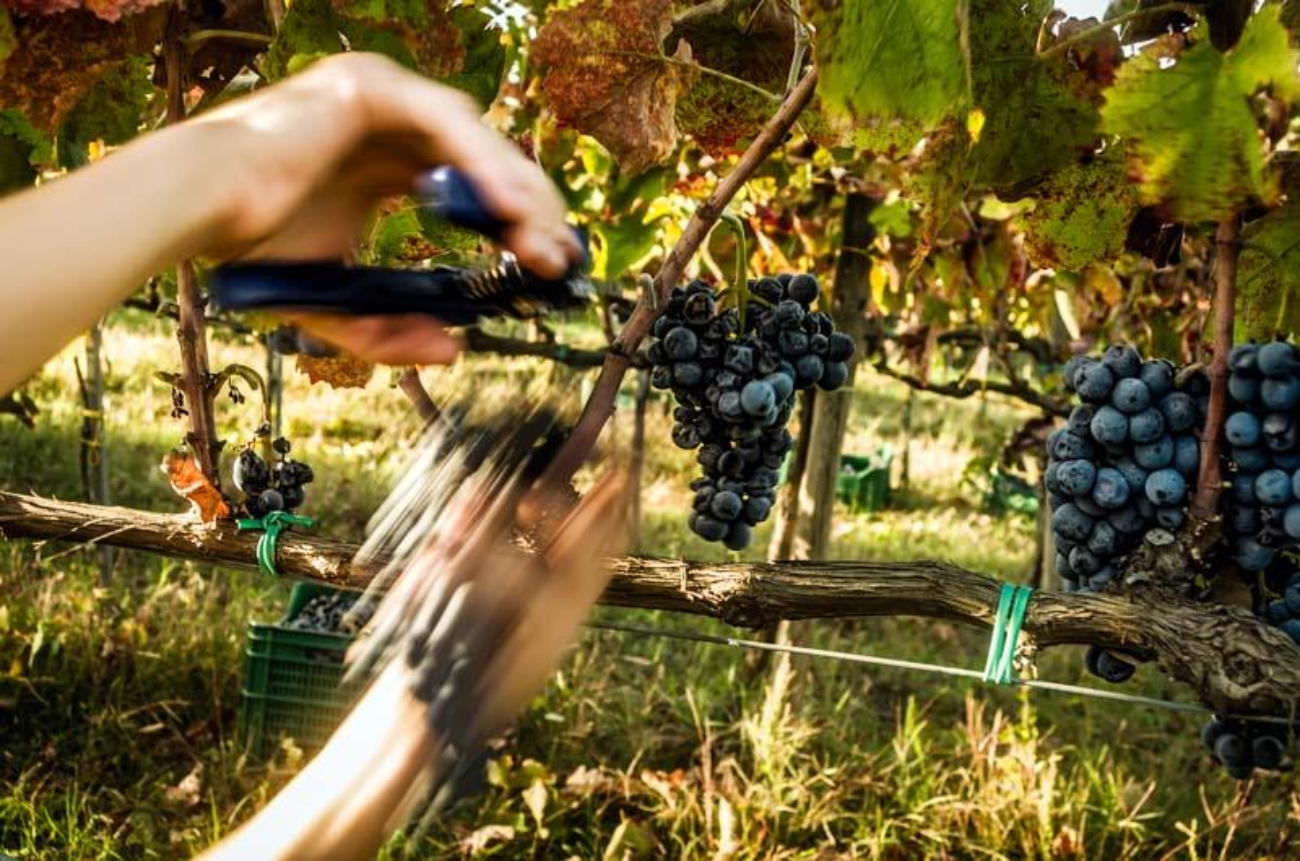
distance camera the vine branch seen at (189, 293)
Approximately 126.6 cm.
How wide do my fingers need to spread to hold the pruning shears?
I'd estimate 6.5 cm.
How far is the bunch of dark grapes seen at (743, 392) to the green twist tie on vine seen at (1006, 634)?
Looks like 24.5 cm.
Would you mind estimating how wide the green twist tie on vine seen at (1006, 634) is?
Looks like 1.7 cm.
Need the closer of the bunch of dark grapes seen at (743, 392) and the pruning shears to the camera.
That's the pruning shears.
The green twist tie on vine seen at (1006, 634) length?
About 6.2 cm.
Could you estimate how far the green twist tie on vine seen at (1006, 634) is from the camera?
The green twist tie on vine seen at (1006, 634) sits about 109.8 cm away.
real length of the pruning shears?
18.5 cm or so.
